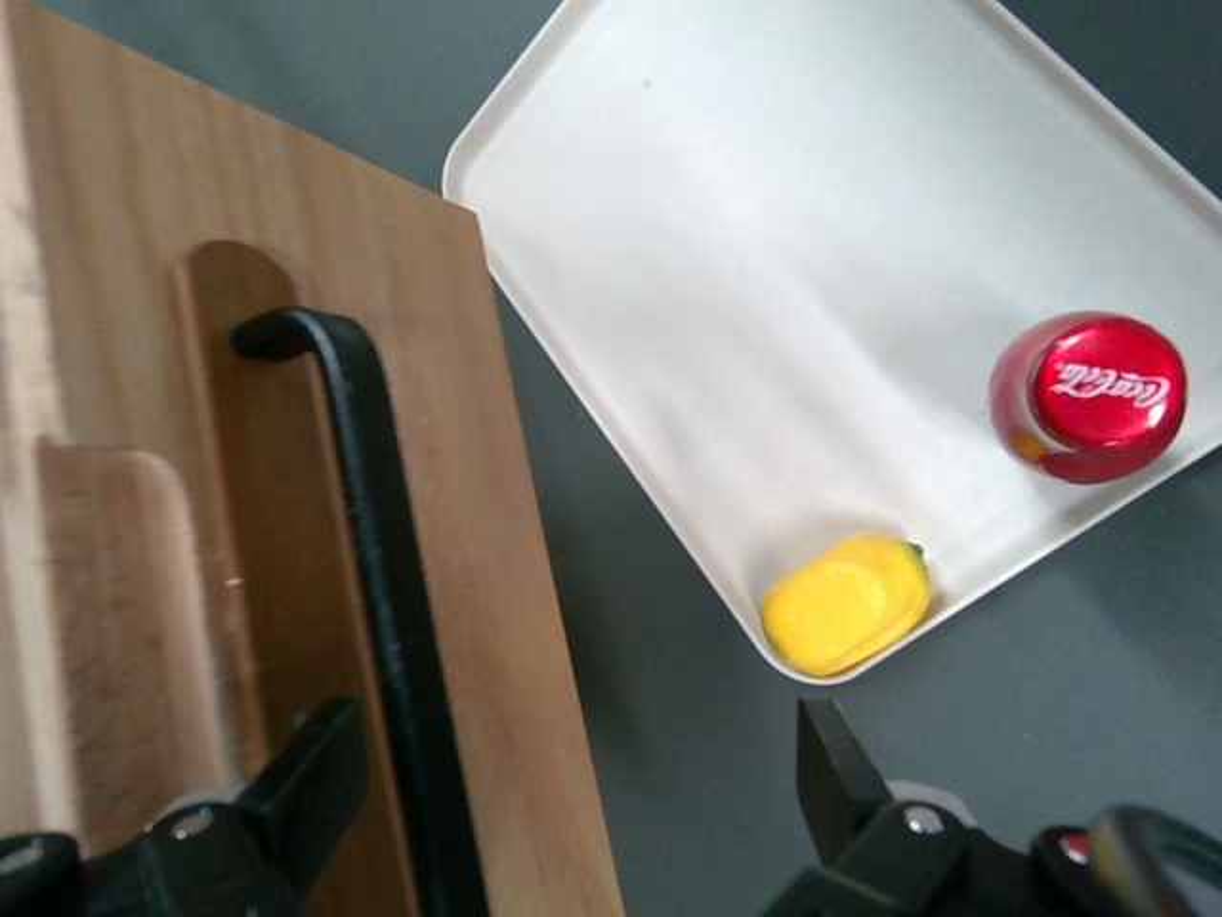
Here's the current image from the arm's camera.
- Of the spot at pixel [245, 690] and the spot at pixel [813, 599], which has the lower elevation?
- The spot at pixel [813, 599]
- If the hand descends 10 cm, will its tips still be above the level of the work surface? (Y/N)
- Y
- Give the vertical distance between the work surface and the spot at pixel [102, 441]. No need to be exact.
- 30 cm
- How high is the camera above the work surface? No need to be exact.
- 37 cm
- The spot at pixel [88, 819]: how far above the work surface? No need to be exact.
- 31 cm
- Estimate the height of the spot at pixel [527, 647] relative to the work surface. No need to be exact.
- 19 cm
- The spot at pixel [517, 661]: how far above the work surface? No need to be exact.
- 20 cm
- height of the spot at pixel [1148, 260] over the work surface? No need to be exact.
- 0 cm
